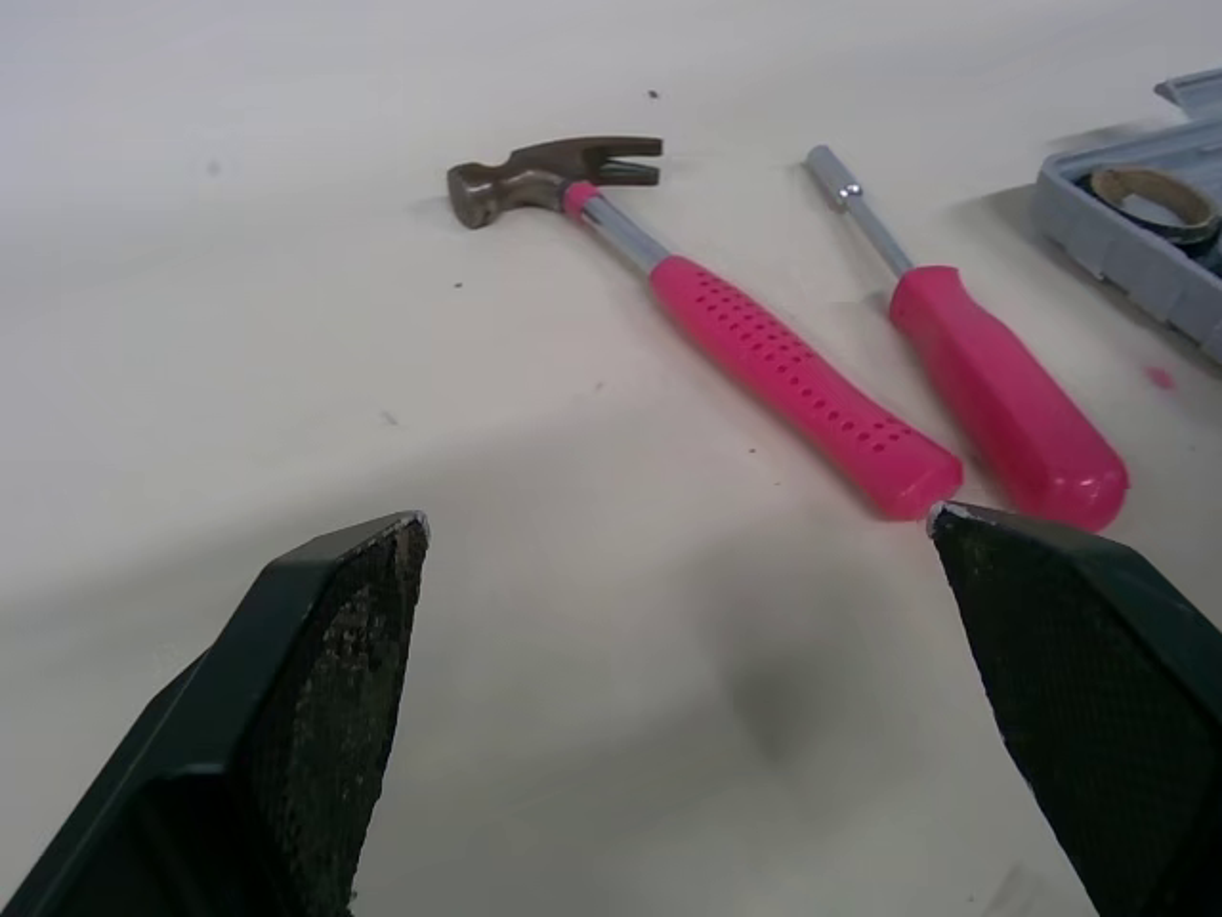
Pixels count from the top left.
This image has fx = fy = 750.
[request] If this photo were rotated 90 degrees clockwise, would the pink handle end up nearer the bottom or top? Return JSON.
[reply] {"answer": "bottom"}
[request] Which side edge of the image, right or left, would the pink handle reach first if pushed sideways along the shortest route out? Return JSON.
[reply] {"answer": "right"}
